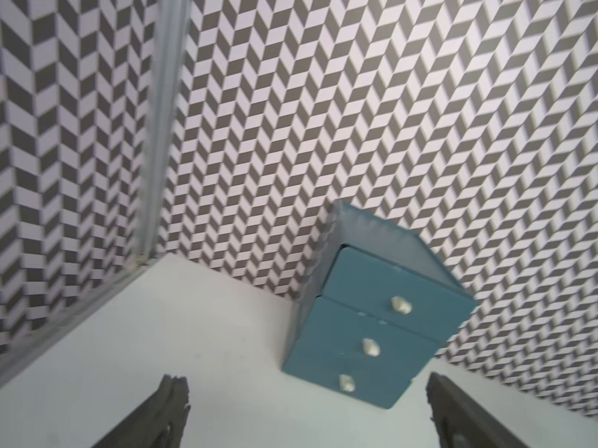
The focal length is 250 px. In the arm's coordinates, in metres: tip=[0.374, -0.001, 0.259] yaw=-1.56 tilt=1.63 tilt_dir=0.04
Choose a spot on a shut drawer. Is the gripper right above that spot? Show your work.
Shut drawer: pixel (373, 333)
Going straight down, the gripper lands: below the picture
Offset right in the picture ≈ 0.167 m
Offset up in the picture ≈ 0.199 m
Picture right, in the arm's axes = (cos(yaw), sin(yaw)) = (cos(-1.56), sin(-1.56)) = (0.011, -1.000)
Picture up, in the arm's axes = (-sin(yaw), cos(yaw)) = (1.000, 0.011)
Move = offset right × picture right + offset up × picture up = 0.167 × (0.011, -1.000) + 0.199 × (1.000, 0.011) = (0.201, -0.165) m
Goal = tip + move = (0.374, -0.001) + (0.201, -0.165) = (0.575, -0.166) m
Distance to move = √(0.201² + (-0.165)²) = 0.260 m
Lined up (within 0.02 m)? 0.260 ≥ 0.02, so no
